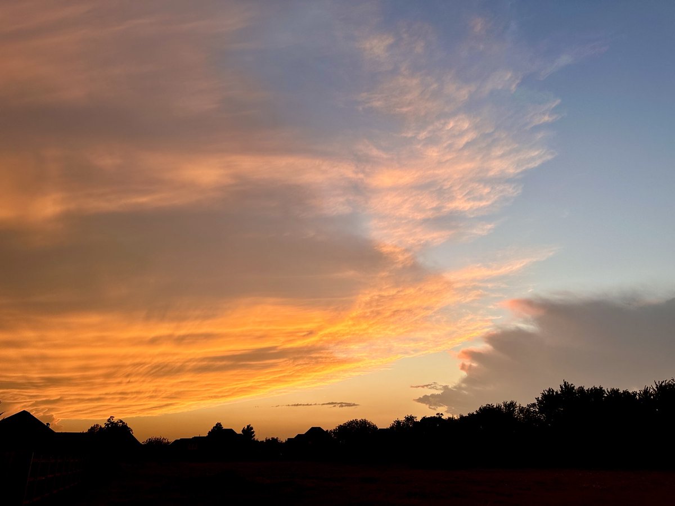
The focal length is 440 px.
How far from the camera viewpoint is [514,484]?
41.2m

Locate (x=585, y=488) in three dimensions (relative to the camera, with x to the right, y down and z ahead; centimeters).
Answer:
(2020, 1924, 3600)

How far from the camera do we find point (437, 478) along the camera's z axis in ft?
162

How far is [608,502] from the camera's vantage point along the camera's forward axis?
26766 mm

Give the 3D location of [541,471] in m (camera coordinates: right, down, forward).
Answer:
(28.00, 30.01, 60.47)

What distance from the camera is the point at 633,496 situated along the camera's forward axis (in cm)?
3034

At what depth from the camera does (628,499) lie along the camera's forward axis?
92.9ft

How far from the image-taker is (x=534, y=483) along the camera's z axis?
41438 mm

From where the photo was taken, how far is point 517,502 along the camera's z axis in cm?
2764

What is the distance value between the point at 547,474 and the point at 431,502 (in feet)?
118

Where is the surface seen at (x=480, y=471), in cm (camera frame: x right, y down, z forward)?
(2105, 3227, 6519)

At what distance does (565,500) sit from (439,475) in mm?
29924

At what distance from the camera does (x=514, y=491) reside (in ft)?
113

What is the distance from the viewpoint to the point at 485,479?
48344 millimetres

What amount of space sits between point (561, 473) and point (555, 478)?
10.5 m

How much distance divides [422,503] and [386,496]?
15.1 ft
